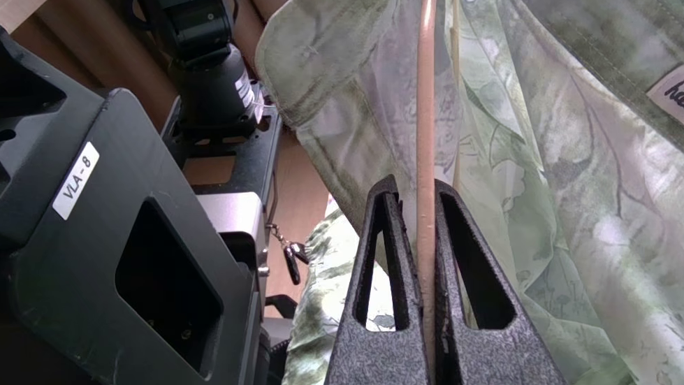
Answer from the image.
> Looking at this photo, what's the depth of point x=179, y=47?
0.506 metres
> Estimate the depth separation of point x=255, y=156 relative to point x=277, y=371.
0.113 metres
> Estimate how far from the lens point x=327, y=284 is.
0.403 metres
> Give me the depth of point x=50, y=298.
0.194 metres
